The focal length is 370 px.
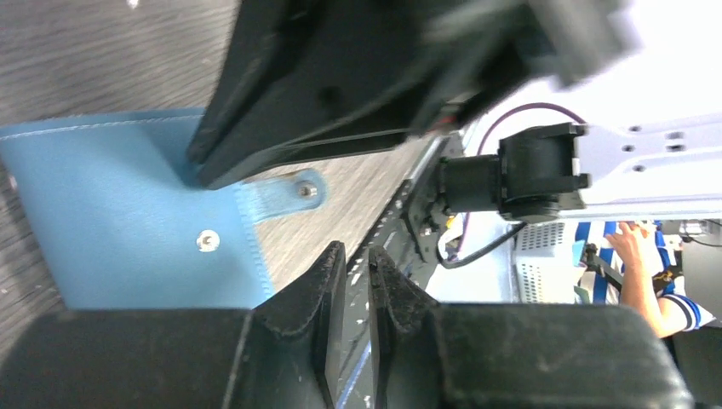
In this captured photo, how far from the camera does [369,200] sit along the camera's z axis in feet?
1.00

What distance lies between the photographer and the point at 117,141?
0.12 metres

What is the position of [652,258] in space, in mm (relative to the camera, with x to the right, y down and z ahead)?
(868, 154, 1082)

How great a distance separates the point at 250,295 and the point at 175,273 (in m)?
0.04

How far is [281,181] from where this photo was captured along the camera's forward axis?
0.609 feet

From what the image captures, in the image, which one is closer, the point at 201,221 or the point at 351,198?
the point at 201,221

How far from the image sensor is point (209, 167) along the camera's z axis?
12.8 centimetres

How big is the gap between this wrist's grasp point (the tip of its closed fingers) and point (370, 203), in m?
0.16

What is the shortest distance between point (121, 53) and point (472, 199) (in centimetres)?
32.4

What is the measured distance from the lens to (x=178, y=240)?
136mm

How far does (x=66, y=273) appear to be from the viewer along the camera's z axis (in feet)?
0.38

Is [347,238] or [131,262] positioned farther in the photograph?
[347,238]

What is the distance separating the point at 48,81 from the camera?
127 millimetres

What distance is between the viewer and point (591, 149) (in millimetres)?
316

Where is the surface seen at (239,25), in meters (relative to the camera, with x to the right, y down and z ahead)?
(-0.031, -0.046, 0.094)

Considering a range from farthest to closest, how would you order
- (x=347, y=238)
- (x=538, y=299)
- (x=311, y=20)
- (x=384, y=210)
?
(x=538, y=299), (x=384, y=210), (x=347, y=238), (x=311, y=20)

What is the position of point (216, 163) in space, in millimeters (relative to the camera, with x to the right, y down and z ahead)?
(-49, -15, 124)

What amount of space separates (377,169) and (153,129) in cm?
20.7

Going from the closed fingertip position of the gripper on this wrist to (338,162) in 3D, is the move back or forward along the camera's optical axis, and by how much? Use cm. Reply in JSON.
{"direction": "forward", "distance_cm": 12.0}

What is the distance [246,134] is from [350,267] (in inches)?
7.17

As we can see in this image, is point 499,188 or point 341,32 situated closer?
point 341,32

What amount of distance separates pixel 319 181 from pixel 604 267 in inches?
53.10

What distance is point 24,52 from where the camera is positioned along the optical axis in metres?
0.12

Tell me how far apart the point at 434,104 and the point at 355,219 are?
19.5 centimetres

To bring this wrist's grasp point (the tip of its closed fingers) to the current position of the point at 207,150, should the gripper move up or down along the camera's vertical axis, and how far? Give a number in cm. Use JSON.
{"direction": "up", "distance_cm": 3.7}

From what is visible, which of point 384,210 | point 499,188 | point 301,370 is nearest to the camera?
point 301,370

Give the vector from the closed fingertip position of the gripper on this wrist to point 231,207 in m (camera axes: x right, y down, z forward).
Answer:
(-0.052, -0.018, 0.005)
